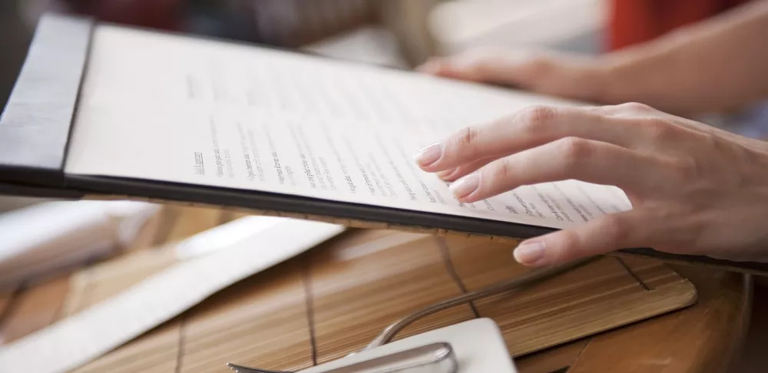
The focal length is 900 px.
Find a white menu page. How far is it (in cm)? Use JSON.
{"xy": [296, 129], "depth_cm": 34.6}
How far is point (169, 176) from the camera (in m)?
0.29
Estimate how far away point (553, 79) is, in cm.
47.4
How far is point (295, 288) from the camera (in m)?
0.36
